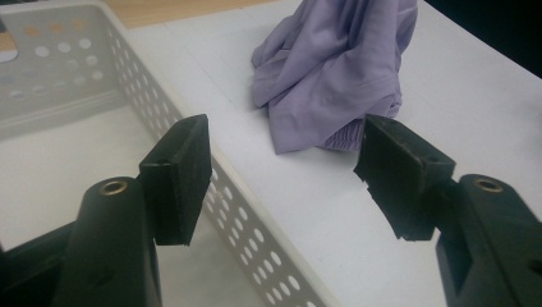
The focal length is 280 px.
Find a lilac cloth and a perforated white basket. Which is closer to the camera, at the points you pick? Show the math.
Lilac cloth: pixel (326, 60), depth ~ 27.8 cm
Perforated white basket: pixel (78, 72), depth ~ 23.4 cm
Comparison: 23.4 < 27.8
Closer to the camera: perforated white basket
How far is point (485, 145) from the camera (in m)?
0.350
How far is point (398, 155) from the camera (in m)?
0.086
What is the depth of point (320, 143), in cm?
25.7
